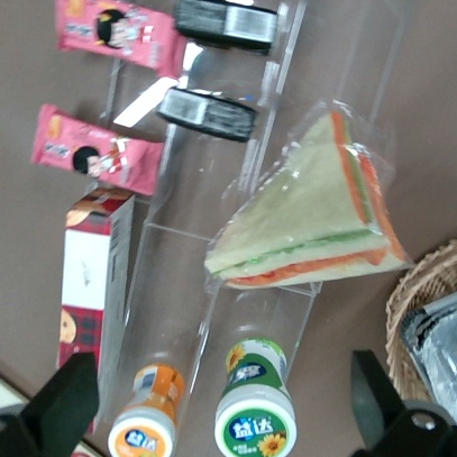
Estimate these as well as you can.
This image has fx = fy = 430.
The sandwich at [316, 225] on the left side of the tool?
no
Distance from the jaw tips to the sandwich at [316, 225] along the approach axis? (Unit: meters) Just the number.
0.09
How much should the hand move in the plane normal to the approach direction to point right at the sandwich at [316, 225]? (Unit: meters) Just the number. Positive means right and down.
[0.04, -0.03]
